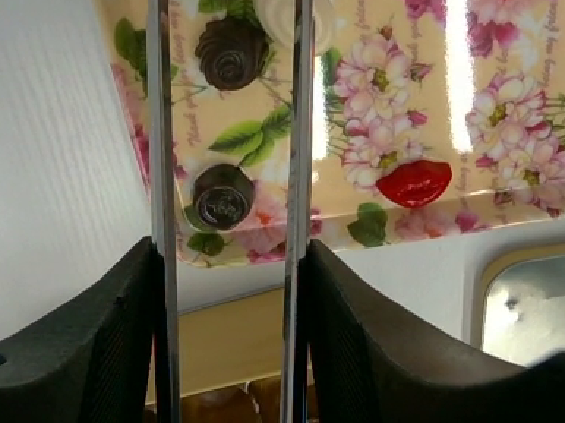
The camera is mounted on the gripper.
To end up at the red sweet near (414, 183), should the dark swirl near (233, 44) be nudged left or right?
Right.
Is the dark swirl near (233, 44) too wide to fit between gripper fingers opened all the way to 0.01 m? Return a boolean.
True
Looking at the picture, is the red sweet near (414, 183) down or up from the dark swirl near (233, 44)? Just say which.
Down.
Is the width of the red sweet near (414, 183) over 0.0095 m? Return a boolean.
True
